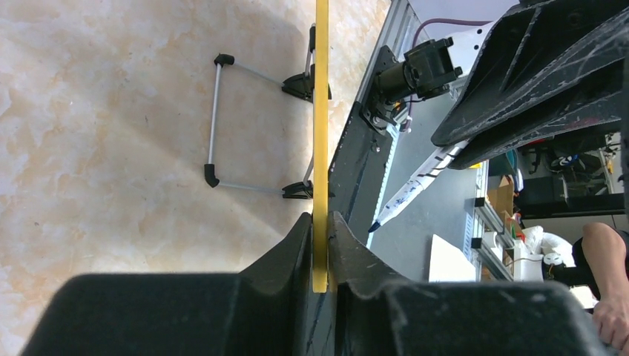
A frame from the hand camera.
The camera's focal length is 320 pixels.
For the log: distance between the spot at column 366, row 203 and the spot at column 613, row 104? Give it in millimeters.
I get 403 mm.
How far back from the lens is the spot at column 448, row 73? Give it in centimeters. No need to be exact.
Looks like 50 cm.
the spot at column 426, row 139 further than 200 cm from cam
no
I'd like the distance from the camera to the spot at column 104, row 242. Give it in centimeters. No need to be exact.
Roughly 27 cm from the viewpoint.
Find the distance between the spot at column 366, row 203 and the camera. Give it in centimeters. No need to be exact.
It's roughly 53 cm from the lens.
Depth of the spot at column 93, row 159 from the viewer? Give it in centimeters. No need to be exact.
Roughly 27 cm from the viewpoint.
